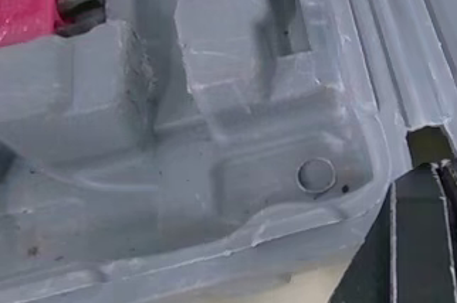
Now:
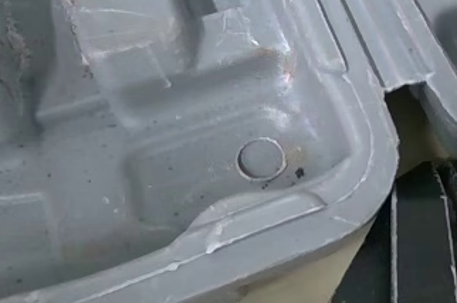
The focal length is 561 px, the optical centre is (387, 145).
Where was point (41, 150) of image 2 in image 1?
[155, 153]
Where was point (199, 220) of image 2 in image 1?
[252, 220]
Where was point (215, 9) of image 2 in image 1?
[291, 51]
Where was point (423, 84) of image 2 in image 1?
[441, 126]
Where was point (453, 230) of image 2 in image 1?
on the gripper
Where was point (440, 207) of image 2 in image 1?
on the gripper
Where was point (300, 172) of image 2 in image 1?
[345, 188]
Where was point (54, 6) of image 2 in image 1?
[176, 43]
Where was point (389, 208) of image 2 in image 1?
on the gripper
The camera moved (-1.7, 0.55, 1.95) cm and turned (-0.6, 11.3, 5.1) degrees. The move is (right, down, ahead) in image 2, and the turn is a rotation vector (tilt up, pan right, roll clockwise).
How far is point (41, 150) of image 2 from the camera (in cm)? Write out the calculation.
In image 1: (155, 153)
Lens distortion: small
Corrected for the turn = (155, 153) rotated by (0.6, -11.3, -5.1) degrees = (14, 176)
Disparity in x = 14 − 41 = -27 px
Pixels from centre = 14 − 387 = -373 px
Depth = (focal length × move right − pixels from centre × move ahead) / disparity = (561 × (-1.7) − (-373) × 1.95) / (-27) = (-953.7 − (-727.35)) / (-27) = -226.35 / (-27) = 8.4 cm
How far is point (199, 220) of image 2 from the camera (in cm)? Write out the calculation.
In image 1: (252, 220)
Lens distortion: small
Corrected for the turn = (252, 220) rotated by (0.6, -11.3, -5.1) degrees = (136, 237)
Disparity in x = 136 − 199 = -63 px
Pixels from centre = 136 − 387 = -251 px
Depth = (focal length × move right − pixels from centre × move ahead) / disparity = (561 × (-1.7) − (-251) × 1.95) / (-63) = (-953.7 − (-489.45)) / (-63) = -464.25 / (-63) = 7.4 cm
